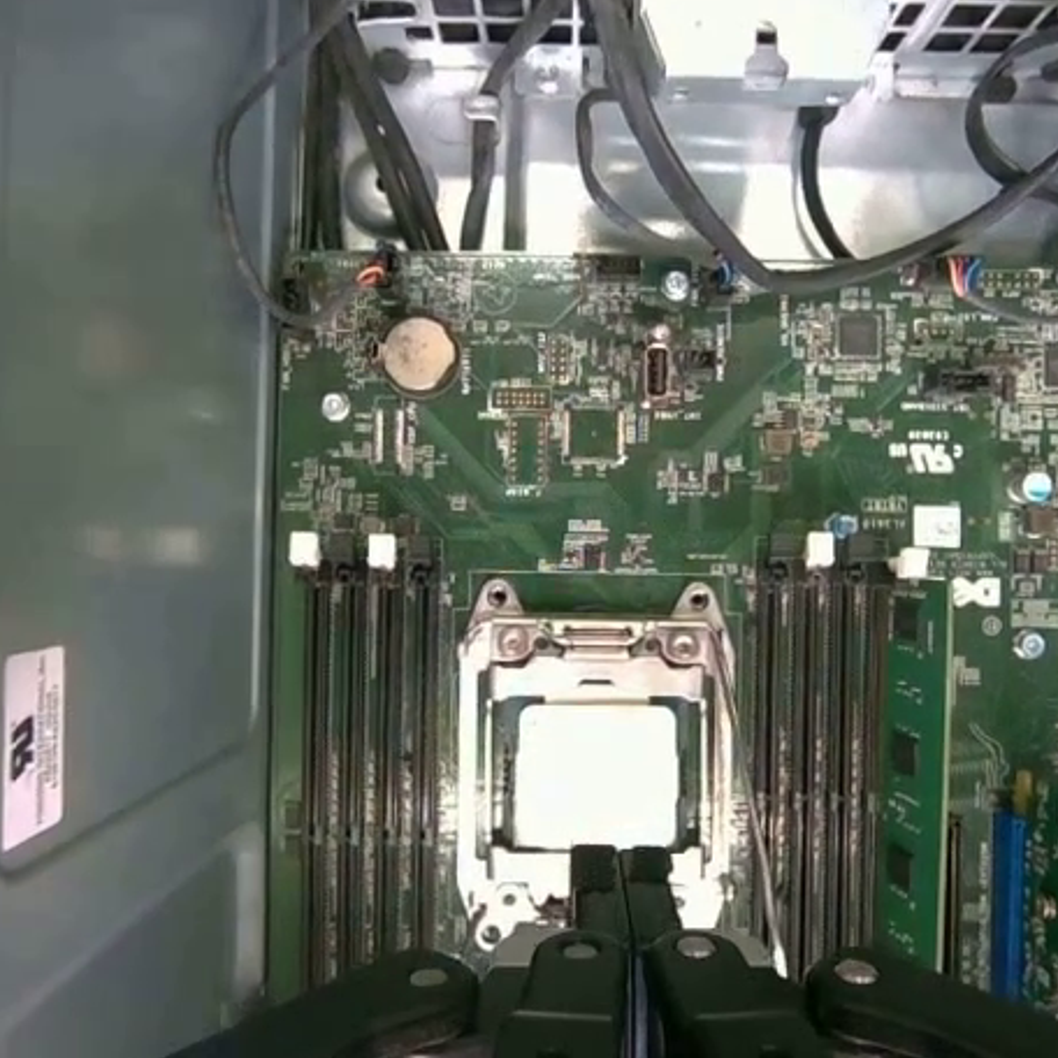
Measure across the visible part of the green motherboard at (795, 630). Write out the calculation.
Actual size ≈ 17.9 cm
Endpoints: (783, 940), (808, 298)
Apparent size = sqrt((808 - 783)^2 + (940 - 298)^2) = 642 px
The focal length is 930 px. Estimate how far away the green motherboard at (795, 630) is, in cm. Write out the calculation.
Distance from the camera = focal length * actual size / apparent size = 930 * 17.9 / 642 = 25.9 cm
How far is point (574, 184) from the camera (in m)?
0.273
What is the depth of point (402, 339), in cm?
25.2
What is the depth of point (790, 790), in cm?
25.3
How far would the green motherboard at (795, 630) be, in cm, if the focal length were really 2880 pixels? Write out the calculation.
Distance from the camera = focal length * actual size / apparent size = 2880 * 17.9 / 642 = 80.3 cm
